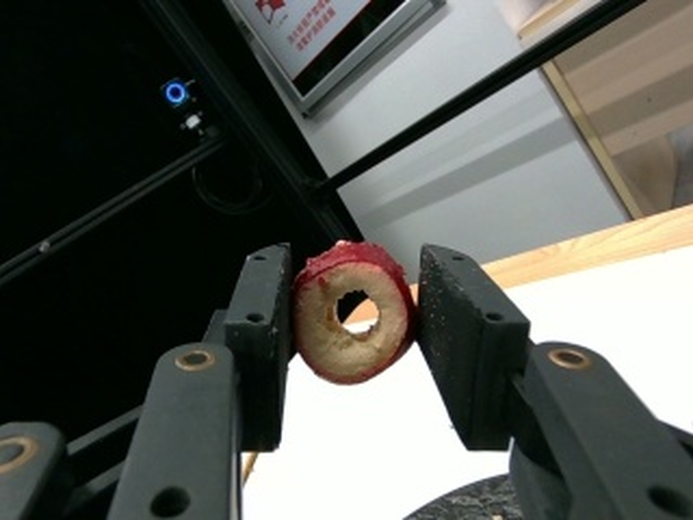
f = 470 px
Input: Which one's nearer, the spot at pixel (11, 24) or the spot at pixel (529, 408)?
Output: The spot at pixel (529, 408).
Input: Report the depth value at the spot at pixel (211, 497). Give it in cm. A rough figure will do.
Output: Around 5 cm.
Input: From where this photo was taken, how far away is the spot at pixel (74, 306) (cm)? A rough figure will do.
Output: Around 113 cm.
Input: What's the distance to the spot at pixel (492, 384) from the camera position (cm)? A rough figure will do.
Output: Around 8 cm.
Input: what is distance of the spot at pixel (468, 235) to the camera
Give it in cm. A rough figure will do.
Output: Around 161 cm.
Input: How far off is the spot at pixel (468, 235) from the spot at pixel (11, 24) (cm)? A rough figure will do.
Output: Around 144 cm.
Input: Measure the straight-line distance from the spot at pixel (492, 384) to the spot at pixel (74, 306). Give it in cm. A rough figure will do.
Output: Around 126 cm.
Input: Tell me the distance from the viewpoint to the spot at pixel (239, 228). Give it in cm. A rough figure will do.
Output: Around 146 cm.
